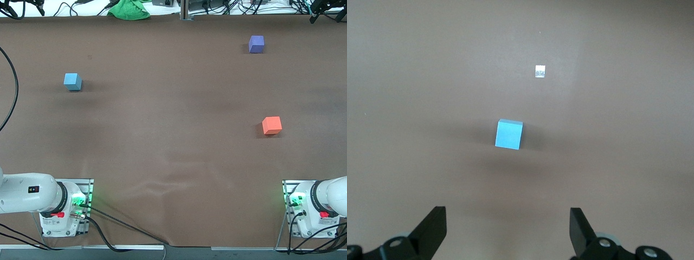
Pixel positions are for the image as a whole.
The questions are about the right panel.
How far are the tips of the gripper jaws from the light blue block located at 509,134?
approx. 35.8cm

